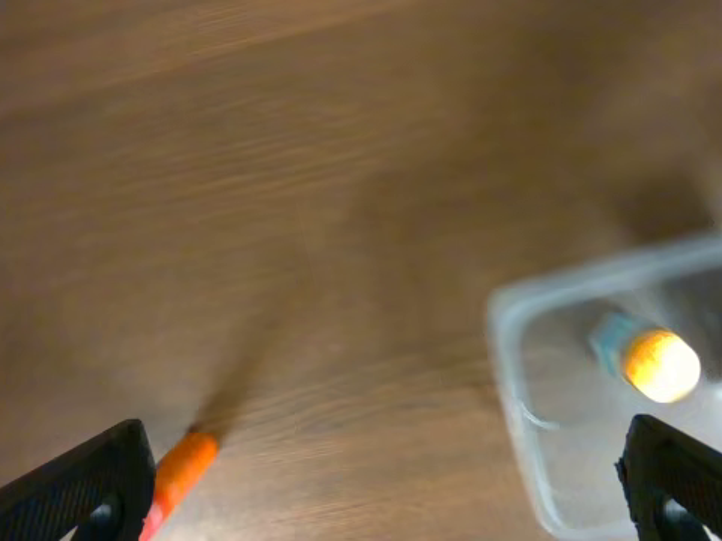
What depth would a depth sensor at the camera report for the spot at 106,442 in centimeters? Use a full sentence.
From the viewpoint of this photo, the spot at 106,442 is 8.3 centimetres away.
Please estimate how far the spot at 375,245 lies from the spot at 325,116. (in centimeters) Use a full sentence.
Going straight from the spot at 375,245 to the spot at 325,116 covers 9.6 centimetres.
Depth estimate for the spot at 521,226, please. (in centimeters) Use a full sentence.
The photo places the spot at 521,226 at a depth of 33.1 centimetres.
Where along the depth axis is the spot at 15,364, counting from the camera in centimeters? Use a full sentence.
The range from the camera to the spot at 15,364 is 38.2 centimetres.
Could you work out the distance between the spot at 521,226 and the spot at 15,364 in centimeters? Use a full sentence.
The spot at 521,226 and the spot at 15,364 sit about 38.7 centimetres from each other.
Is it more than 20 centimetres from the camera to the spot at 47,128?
Yes.
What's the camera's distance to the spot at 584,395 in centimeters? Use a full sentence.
Measured from the camera, the spot at 584,395 is 33.6 centimetres away.
